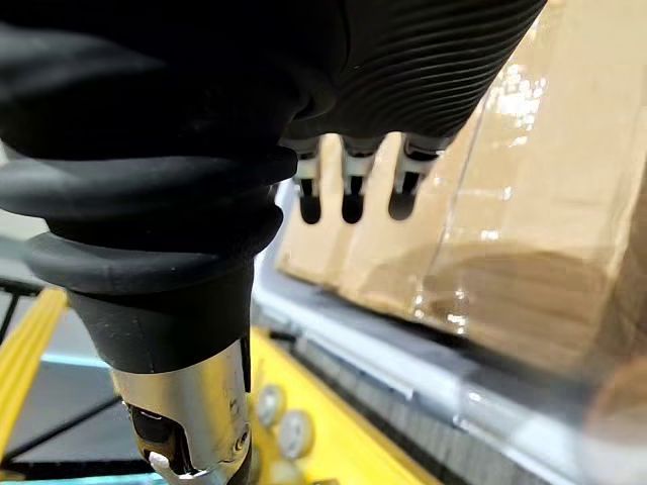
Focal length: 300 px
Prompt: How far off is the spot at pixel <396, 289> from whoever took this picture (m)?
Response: approx. 0.273 meters

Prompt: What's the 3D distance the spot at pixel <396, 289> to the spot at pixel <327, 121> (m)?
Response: approx. 0.206 meters

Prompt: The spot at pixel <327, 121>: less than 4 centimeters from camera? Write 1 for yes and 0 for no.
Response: 0

